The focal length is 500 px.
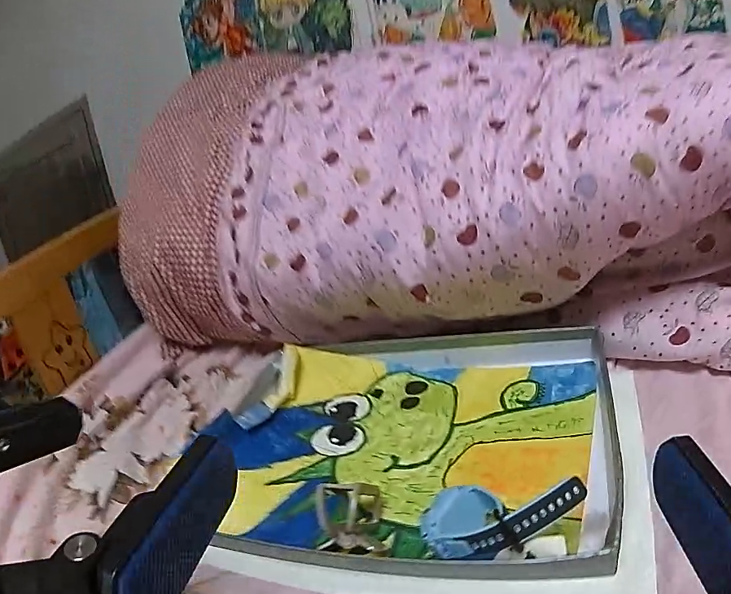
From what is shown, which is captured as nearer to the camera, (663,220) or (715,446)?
(715,446)

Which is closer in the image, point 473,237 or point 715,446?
point 715,446

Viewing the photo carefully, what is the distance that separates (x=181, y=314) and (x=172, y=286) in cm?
4.7

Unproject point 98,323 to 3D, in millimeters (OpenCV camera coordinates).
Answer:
(-1023, 100, 1713)

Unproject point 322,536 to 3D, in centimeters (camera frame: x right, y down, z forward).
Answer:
(-3.8, 18.4, 35.6)

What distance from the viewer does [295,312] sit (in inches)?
21.56

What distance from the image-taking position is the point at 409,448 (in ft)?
1.380

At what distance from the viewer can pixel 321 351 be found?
0.549 m

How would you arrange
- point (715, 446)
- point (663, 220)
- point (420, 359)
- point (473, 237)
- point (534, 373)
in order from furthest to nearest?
point (420, 359) → point (534, 373) → point (473, 237) → point (663, 220) → point (715, 446)

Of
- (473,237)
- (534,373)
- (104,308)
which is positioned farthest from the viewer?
(104,308)

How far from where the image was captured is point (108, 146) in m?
1.443

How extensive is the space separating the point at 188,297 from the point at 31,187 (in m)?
1.581

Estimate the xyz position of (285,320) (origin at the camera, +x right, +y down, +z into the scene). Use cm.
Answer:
(-9.2, 2.7, 56.5)

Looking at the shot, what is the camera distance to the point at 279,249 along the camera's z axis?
536mm

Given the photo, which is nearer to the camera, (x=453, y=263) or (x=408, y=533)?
(x=408, y=533)

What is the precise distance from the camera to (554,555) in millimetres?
252

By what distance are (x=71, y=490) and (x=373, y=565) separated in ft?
1.243

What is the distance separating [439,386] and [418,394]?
0.022m

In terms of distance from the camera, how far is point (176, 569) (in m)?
0.082

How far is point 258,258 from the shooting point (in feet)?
1.793

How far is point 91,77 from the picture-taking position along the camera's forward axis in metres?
1.354

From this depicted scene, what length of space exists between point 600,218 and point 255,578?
384 millimetres

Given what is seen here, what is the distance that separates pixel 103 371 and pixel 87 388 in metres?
0.045
